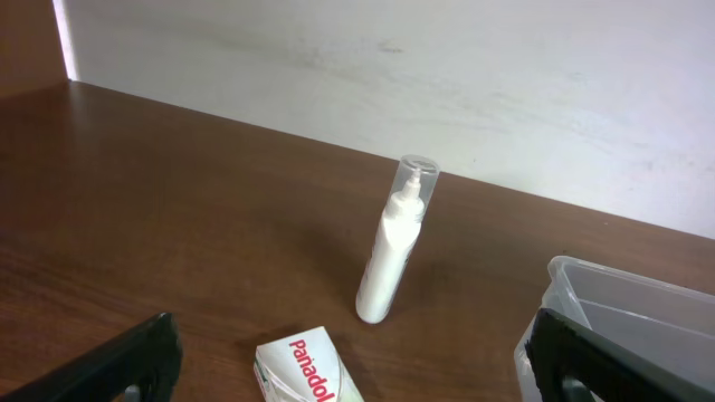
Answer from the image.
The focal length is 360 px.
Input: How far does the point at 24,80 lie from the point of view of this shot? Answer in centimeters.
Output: 55.2 centimeters
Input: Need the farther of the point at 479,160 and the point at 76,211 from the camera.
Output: The point at 479,160
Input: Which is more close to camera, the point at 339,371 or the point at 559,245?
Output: The point at 339,371
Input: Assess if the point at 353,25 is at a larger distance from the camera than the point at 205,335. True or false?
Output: True
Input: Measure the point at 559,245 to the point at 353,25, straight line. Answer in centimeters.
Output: 43.6 centimeters
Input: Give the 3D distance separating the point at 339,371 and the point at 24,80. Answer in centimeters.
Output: 66.3 centimeters
